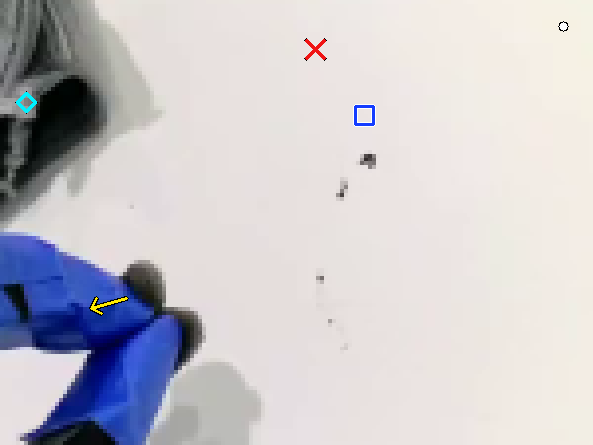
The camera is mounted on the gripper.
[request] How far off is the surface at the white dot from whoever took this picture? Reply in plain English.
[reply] The picture puts the surface at the white dot at a depth of 15.1 centimetres.
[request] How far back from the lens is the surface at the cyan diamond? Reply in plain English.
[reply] Judging by eye, the surface at the cyan diamond is 18.3 centimetres from the camera.
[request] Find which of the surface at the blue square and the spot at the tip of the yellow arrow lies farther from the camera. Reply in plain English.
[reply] Between the spot at the tip of the yellow arrow and the surface at the blue square, the one that lies farther from the camera is the surface at the blue square.
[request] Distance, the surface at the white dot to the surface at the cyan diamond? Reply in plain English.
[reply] A straight line from the surface at the white dot to the surface at the cyan diamond would be 12.6 centimetres long.
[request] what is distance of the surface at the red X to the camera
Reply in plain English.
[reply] The distance from the camera to the surface at the red X is 17.8 centimetres.
